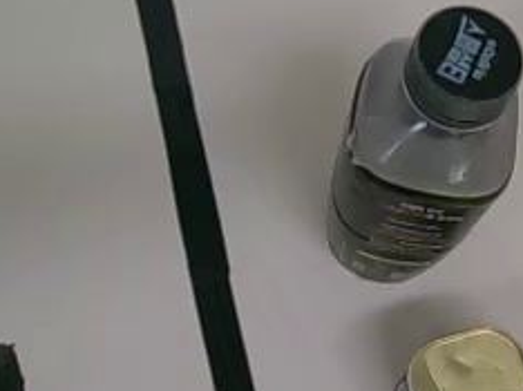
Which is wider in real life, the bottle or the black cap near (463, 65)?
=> bottle
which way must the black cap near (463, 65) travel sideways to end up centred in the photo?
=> left
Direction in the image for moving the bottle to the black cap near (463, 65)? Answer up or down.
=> up
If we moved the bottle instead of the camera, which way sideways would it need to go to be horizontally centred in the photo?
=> left
